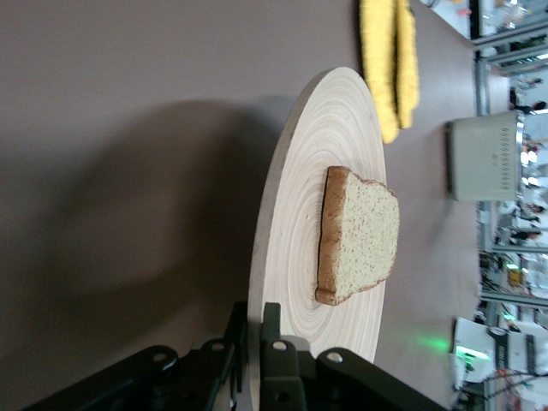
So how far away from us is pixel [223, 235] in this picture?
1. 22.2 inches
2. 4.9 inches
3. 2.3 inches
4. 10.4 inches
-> 4.
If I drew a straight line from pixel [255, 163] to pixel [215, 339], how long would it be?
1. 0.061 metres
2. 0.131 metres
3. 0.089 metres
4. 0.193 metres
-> 4.
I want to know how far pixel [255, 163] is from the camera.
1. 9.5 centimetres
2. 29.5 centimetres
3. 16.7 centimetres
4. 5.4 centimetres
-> 2.
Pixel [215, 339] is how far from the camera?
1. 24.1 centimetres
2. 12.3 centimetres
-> 2.
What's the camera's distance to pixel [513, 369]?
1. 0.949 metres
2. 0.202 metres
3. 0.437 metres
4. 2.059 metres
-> 1.
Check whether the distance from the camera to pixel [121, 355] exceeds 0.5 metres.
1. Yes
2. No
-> 2.
